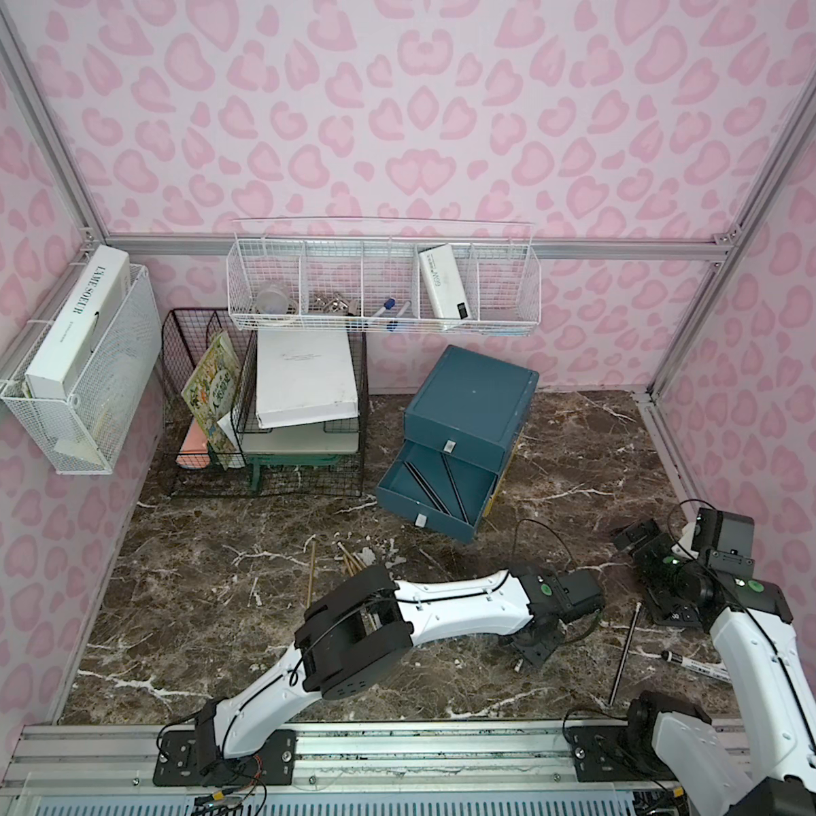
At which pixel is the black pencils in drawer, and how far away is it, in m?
(429, 491), 0.952 m
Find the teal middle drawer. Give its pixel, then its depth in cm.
(451, 494), 94.7 cm
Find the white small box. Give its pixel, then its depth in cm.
(440, 264), 92.9 cm
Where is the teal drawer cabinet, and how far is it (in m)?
(470, 404), 0.902 m
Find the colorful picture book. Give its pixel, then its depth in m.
(213, 392), 1.013 m
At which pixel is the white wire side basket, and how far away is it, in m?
(87, 432), 0.742 m
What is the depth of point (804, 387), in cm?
84.6
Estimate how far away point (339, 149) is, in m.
0.864
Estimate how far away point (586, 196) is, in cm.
92.3
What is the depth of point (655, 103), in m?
0.812
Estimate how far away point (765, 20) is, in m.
0.729
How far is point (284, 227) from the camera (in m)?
0.966
